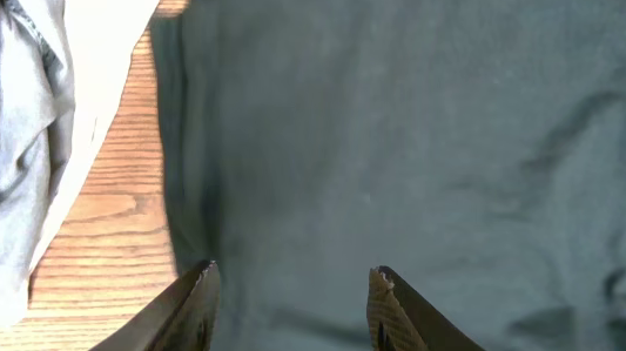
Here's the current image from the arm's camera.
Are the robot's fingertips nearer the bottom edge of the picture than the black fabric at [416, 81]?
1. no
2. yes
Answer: 2
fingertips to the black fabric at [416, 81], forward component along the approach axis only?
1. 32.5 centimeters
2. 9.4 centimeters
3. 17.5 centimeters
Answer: 3
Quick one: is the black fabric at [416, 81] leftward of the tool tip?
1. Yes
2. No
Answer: 2
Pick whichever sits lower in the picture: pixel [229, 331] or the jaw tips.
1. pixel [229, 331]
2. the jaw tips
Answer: 1
